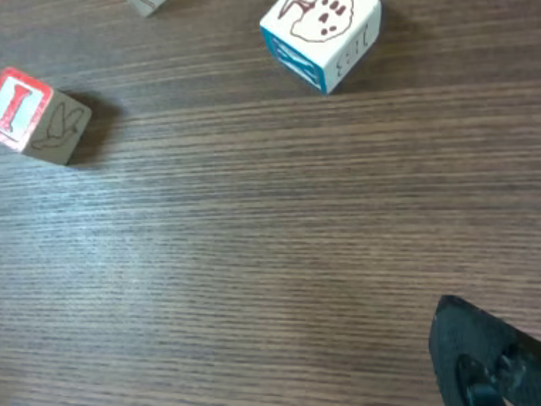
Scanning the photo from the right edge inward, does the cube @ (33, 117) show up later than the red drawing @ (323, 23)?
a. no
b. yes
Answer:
b
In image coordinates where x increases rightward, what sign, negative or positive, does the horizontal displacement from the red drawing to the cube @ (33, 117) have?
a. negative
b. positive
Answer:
a
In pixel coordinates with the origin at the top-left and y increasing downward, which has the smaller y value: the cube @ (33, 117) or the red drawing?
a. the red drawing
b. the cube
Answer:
a
